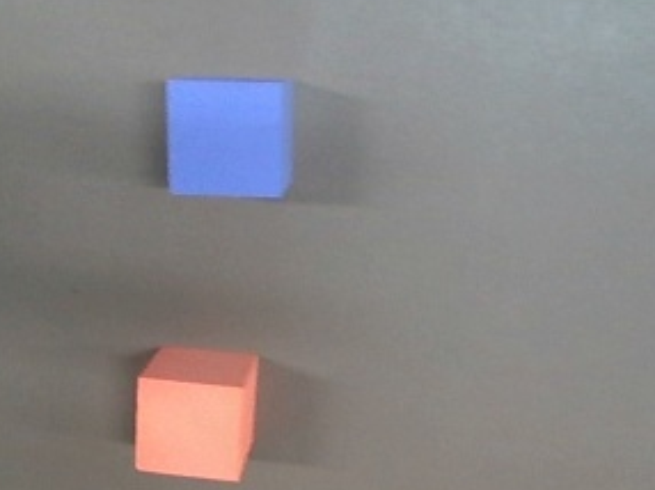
Question: In this image, is the blue block seen at x=230, y=129 narrower than 0.03 m? Write 1 for yes and 0 for no.
Answer: 0

Question: Does the orange block seen at x=195, y=392 measure less than 0.1 m from side to side? Write 1 for yes and 0 for no.
Answer: 1

